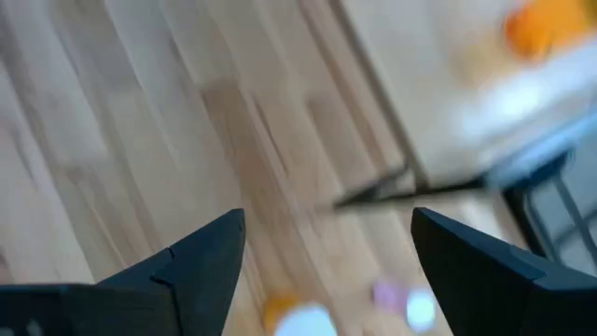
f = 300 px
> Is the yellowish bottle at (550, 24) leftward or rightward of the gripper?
Right
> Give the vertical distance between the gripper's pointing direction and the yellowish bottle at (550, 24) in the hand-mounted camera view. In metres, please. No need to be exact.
0.07 m up
